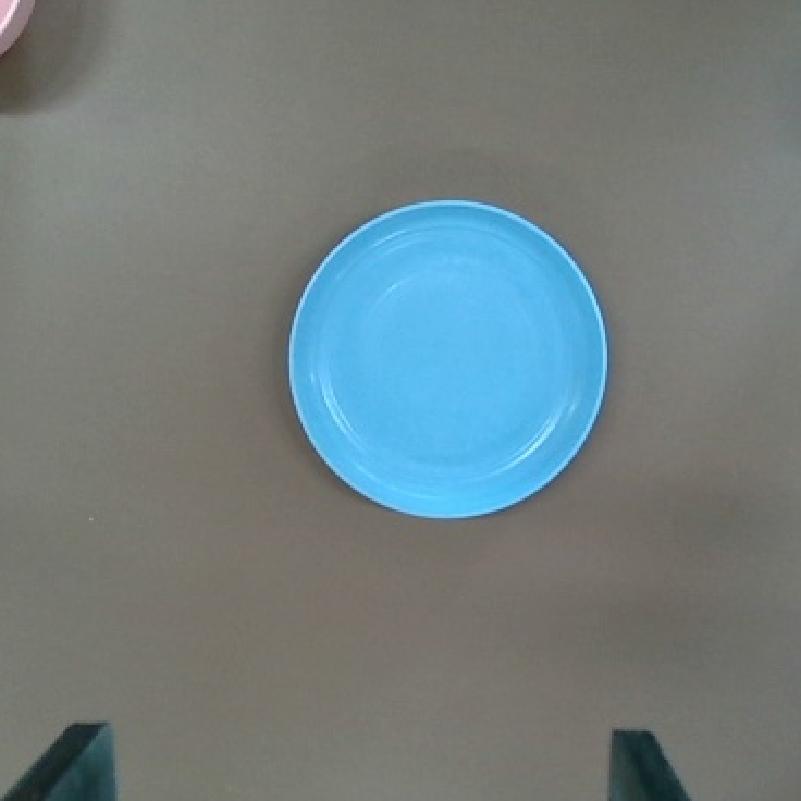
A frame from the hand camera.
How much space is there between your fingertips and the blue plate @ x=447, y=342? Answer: 39.8 centimetres
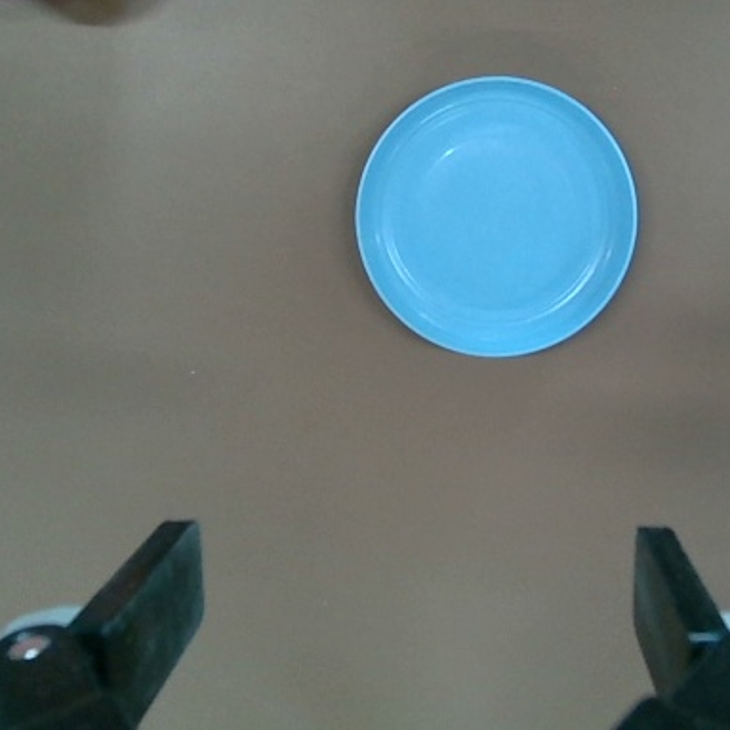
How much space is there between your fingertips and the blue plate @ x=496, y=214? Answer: 39.0 centimetres
